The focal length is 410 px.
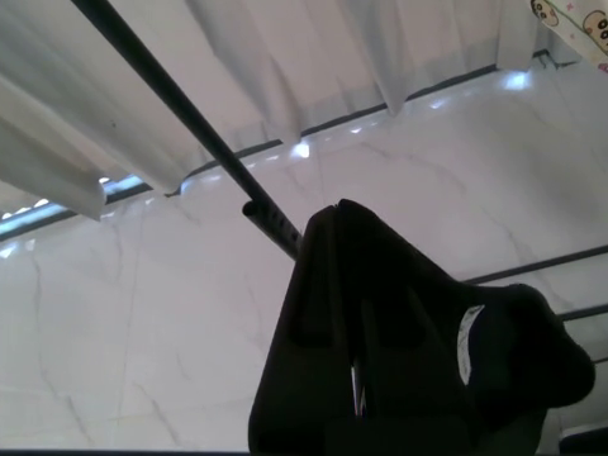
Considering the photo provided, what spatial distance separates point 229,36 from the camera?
1222 millimetres

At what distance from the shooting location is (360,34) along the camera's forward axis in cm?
122.0

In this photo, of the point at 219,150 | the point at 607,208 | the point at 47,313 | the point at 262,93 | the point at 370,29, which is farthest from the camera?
the point at 47,313

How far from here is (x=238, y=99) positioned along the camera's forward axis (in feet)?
4.701

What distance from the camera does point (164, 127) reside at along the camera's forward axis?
1.498m

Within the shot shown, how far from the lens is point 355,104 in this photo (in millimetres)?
1483

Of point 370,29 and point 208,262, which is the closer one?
point 370,29

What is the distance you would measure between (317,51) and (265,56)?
0.549 feet

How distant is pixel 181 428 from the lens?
124.2 centimetres

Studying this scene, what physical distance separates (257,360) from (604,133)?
1.209 meters

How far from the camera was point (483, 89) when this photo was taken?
1.381m

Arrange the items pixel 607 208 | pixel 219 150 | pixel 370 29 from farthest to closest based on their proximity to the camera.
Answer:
pixel 370 29 > pixel 607 208 > pixel 219 150

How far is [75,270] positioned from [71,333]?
270 mm

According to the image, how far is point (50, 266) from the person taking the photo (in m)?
1.746

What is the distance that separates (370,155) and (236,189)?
515 millimetres

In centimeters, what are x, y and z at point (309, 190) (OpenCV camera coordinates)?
(2.2, -13.1, 146.9)

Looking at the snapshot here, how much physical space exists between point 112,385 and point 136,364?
110 millimetres

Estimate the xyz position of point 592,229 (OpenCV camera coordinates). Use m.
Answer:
(0.760, 0.005, 1.073)

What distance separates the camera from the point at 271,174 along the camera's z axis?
5.147 ft

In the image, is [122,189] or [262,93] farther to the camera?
[122,189]

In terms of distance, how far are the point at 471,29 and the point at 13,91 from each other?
137.3cm

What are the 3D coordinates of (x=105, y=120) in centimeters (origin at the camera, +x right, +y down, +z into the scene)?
(-65.8, -35.6, 136.6)
